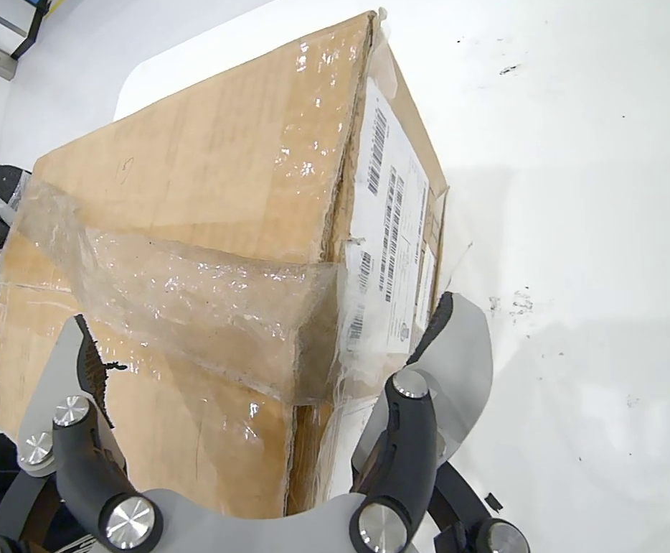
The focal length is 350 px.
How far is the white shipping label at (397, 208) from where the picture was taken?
16.6 centimeters
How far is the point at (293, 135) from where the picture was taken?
13.2 centimeters
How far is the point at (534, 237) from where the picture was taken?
24.2 centimeters
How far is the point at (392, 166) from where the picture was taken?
15.6 centimeters
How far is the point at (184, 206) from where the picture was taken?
15.5 centimeters
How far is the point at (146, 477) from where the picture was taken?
13.2 centimeters
